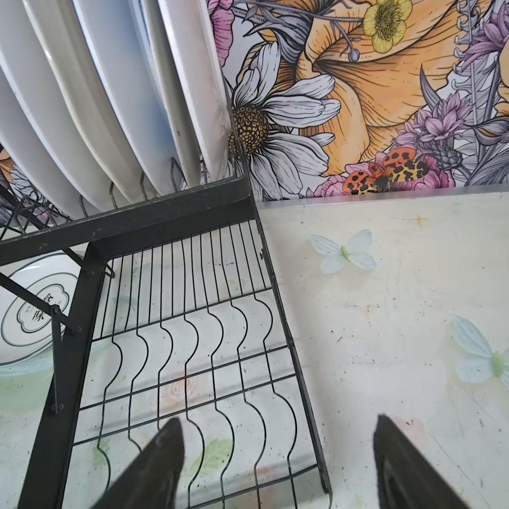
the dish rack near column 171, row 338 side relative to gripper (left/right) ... left
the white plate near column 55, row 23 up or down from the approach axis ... up
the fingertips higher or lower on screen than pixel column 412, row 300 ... lower
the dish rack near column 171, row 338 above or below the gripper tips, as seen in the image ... above
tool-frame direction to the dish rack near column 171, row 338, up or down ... down
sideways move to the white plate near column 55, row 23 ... left 11.3 centimeters
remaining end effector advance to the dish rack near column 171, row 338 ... 26.5 centimeters
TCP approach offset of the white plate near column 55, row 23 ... 12.7 centimeters
